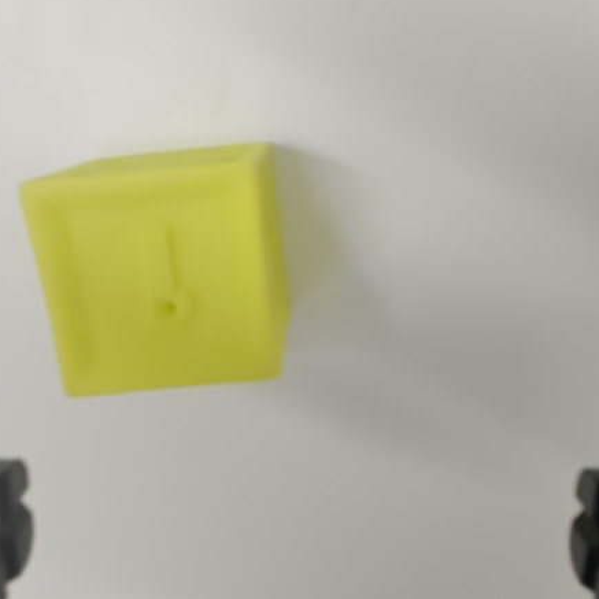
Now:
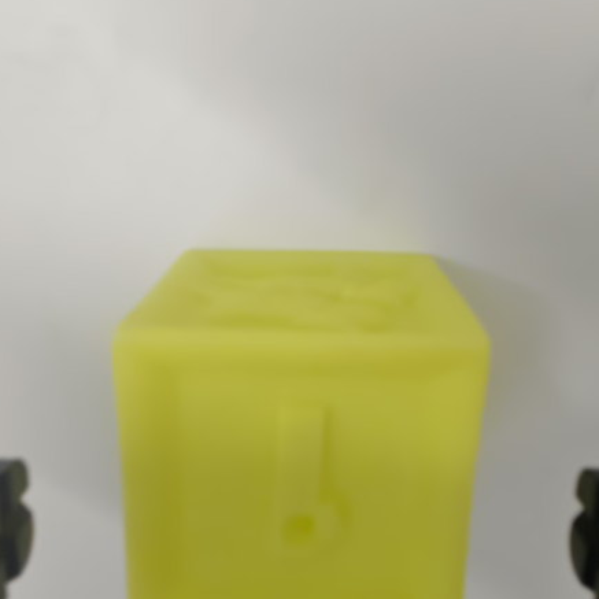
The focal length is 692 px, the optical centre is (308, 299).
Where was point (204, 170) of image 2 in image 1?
[95, 100]
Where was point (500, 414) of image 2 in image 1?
[342, 257]
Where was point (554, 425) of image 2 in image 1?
[383, 260]
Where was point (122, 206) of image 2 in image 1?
[42, 134]
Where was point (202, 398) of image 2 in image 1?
[84, 227]
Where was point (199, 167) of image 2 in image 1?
[91, 98]
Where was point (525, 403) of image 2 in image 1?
[359, 246]
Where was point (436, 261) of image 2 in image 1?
[273, 145]
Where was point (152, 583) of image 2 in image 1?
[74, 358]
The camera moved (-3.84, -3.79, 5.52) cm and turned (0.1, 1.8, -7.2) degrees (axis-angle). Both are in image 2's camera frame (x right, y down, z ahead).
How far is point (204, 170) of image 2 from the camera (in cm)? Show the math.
In image 1: (95, 100)
Lens distortion: small
With the camera's turn undone = (95, 100) rotated by (-0.1, -1.8, 7.2) degrees = (98, 73)
Parallax in x = 98 - 204 = -106 px
Pixels from centre = 98 - 308 = -210 px
Depth = (focal length * move right - pixels from centre * move ahead) / parallax = (692 * (-3.84) - (-210) * 5.52) / (-106) = (-2657.28 - (-1159.2)) / (-106) = -1498.08 / (-106) = 14.1 cm
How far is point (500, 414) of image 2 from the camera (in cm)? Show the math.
In image 1: (342, 257)
Lens distortion: small
With the camera's turn undone = (342, 257) rotated by (-0.1, -1.8, 7.2) degrees = (325, 261)
Parallax in x = 325 - 500 = -175 px
Pixels from centre = 325 - 308 = 17 px
Depth = (focal length * move right - pixels from centre * move ahead) / parallax = (692 * (-3.84) - 17 * 5.52) / (-175) = (-2657.28 - 93.84) / (-175) = -2751.12 / (-175) = 15.7 cm
